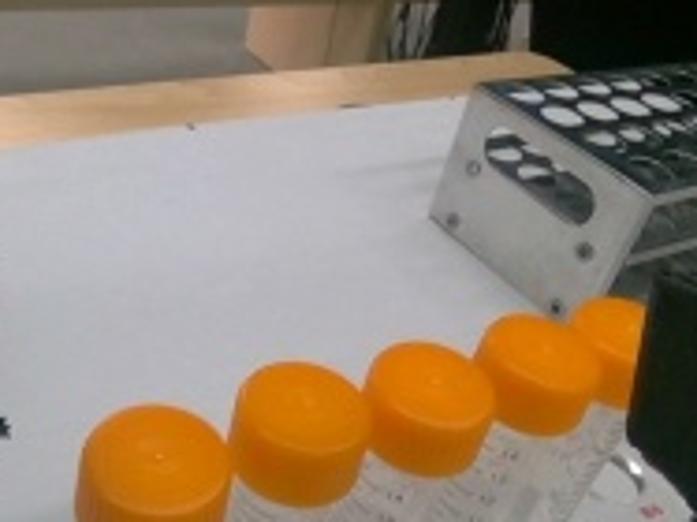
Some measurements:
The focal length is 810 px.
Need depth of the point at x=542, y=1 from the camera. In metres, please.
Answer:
About 1.616 metres.
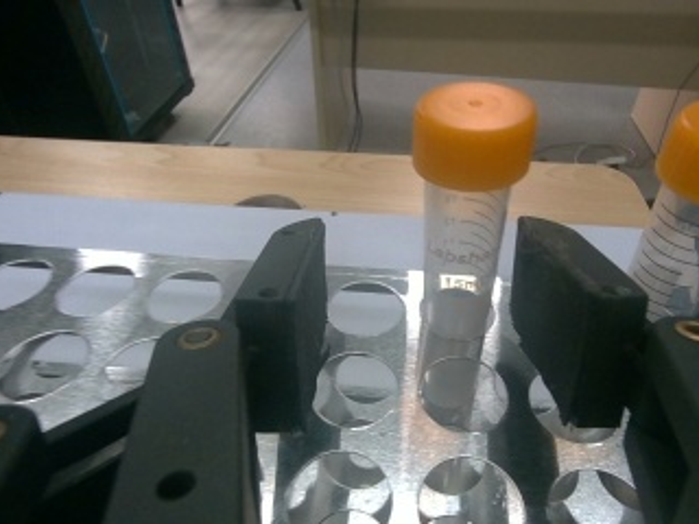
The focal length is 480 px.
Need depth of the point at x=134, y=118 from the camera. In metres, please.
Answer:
About 1.551 metres.
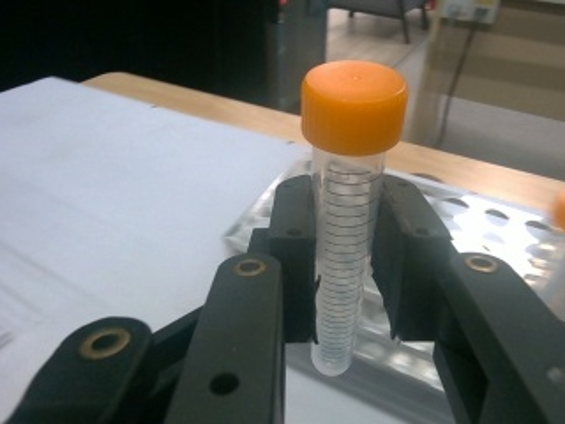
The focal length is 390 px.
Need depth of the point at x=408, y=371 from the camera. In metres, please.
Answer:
About 0.203 metres.
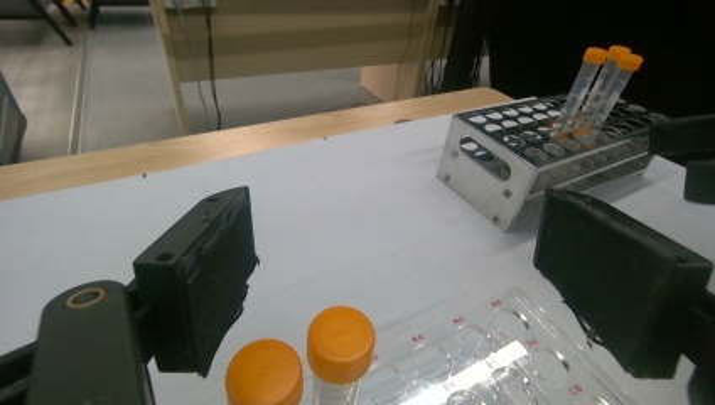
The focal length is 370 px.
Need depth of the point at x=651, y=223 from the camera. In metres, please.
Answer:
About 0.369 metres.
